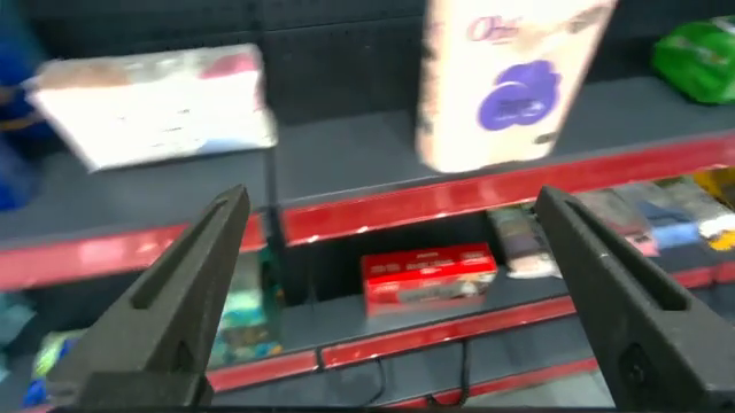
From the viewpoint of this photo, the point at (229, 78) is 0.37m away.
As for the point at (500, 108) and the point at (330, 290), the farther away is the point at (330, 290).
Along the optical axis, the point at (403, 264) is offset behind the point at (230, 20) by 0.16m.
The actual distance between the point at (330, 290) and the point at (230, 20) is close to 0.51m.
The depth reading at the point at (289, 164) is 0.43m.
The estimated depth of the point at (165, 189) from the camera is 0.40m.
